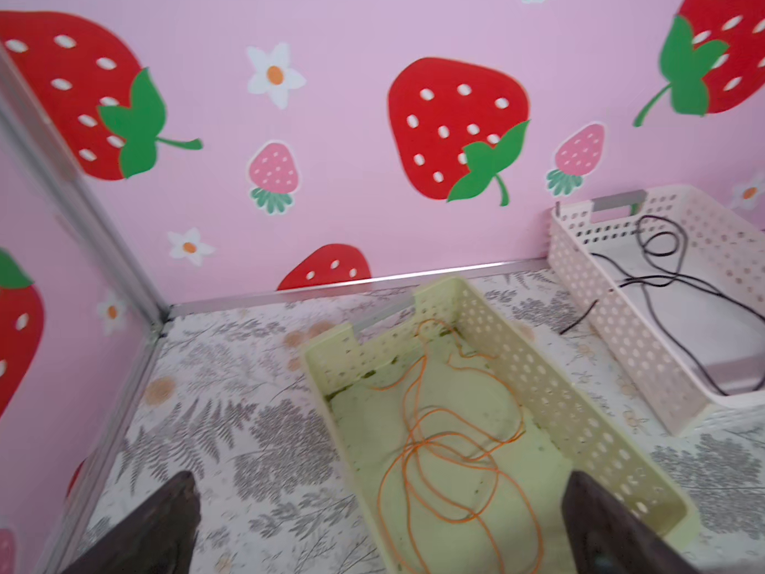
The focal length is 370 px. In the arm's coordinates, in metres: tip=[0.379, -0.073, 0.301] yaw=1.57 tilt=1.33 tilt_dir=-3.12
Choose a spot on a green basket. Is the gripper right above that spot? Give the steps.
Green basket: pixel (588, 438)
Spot straight below the gripper: below the image
Gap right in the image ≈ 0.162 m
Gap up in the image ≈ 0.122 m
Image right, in the arm's axes = (cos(yaw), sin(yaw)) = (cos(1.57), sin(1.57)) = (0.001, 1.000)
Image up, in the arm's axes = (-sin(yaw), cos(yaw)) = (-1.000, 0.001)
Move = gap right * image right + gap up * image up = 0.162 * (0.001, 1.000) + 0.122 * (-1.000, 0.001) = (-0.122, 0.162) m
Goal = tip + move = (0.379, -0.073) + (-0.122, 0.162) = (0.257, 0.089) m
Distance to move = sqrt((-0.122)^2 + 0.162^2) = 0.203 m
Lined up (within 0.02 m)? 0.203 >= 0.02, so no
